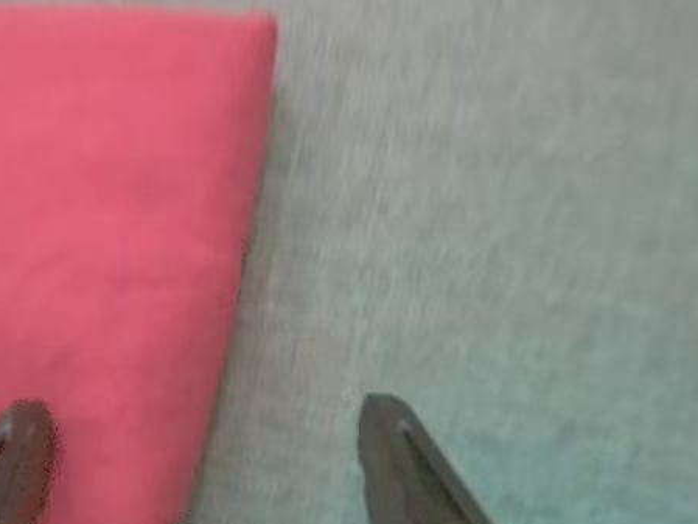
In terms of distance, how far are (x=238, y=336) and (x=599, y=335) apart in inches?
2.16

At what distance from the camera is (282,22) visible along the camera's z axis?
154 mm

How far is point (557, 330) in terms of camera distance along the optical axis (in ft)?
0.411

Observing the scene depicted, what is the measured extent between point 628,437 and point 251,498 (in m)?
0.055

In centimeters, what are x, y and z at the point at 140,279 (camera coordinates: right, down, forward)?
(-3.1, 0.2, 11.3)

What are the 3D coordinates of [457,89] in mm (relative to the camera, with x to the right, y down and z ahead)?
(18, -30, 146)

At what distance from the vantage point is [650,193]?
0.136 meters

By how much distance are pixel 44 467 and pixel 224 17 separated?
0.083 m

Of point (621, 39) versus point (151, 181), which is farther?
point (621, 39)

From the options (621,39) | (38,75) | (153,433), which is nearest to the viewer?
(153,433)

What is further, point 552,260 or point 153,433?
point 552,260

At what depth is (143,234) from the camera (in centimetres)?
11.6

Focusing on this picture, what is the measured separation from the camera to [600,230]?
0.437ft

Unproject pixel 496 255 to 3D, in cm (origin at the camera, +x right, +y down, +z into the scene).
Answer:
(2.3, -0.1, 13.1)

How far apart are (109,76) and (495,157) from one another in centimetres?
6.6

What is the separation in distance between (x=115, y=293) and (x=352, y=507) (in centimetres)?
4.8

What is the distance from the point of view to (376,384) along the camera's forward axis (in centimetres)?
12.0

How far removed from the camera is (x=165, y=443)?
10.6 cm

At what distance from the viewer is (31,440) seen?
3.64 inches

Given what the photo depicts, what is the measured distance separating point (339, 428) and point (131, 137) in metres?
0.057

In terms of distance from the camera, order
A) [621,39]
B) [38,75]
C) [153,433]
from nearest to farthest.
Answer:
1. [153,433]
2. [38,75]
3. [621,39]

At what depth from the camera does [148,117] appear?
126 millimetres

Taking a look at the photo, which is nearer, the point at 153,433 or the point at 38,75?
the point at 153,433
